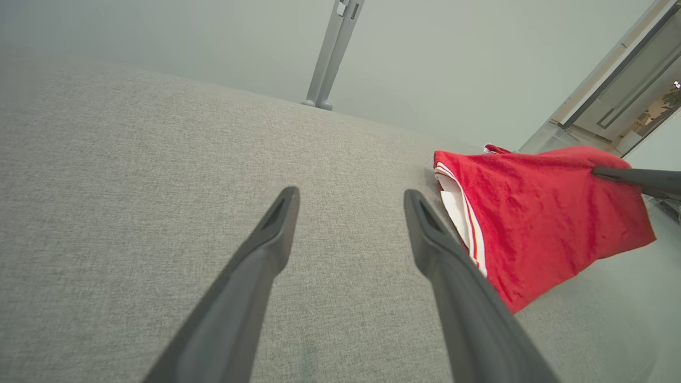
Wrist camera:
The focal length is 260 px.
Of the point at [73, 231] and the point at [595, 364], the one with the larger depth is the point at [595, 364].
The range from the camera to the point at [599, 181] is 29 cm.
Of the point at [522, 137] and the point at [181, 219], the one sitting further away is the point at [522, 137].
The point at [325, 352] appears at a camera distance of 17 cm.
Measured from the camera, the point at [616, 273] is 41 cm away.
